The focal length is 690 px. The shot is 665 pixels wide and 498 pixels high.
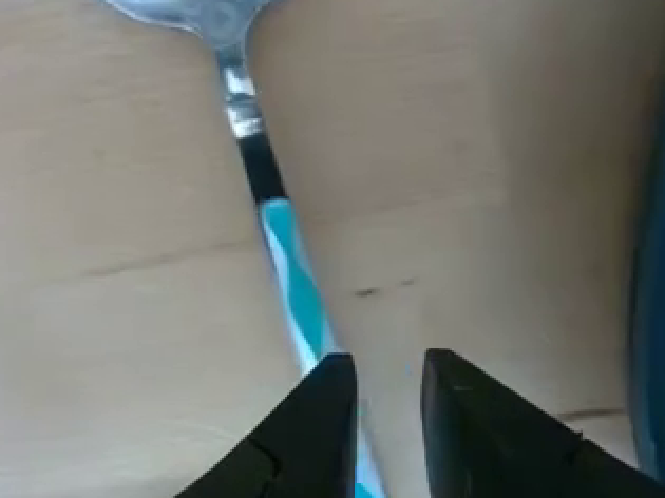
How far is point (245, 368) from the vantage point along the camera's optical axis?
13.5 cm

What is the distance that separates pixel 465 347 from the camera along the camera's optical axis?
5.44 inches

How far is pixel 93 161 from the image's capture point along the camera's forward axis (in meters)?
0.118

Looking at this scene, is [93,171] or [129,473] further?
[129,473]

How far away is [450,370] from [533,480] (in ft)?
0.102

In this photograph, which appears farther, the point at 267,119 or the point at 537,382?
the point at 537,382

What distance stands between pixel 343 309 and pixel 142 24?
6.2cm

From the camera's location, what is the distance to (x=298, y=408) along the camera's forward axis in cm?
8.0

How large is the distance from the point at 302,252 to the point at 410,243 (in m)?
0.020

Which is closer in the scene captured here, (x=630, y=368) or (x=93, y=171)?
(x=93, y=171)

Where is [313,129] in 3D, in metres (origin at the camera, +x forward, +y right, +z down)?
(0.119, -0.003, -0.021)

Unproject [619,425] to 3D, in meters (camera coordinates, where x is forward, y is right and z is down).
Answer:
(0.149, 0.062, 0.038)

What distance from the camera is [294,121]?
0.118 metres

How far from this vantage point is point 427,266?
0.131 metres

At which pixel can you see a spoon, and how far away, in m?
(264, 174), 0.120 m

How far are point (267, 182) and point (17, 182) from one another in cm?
4.4

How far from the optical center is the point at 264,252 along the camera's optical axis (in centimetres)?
12.7

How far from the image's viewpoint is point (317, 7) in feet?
0.368
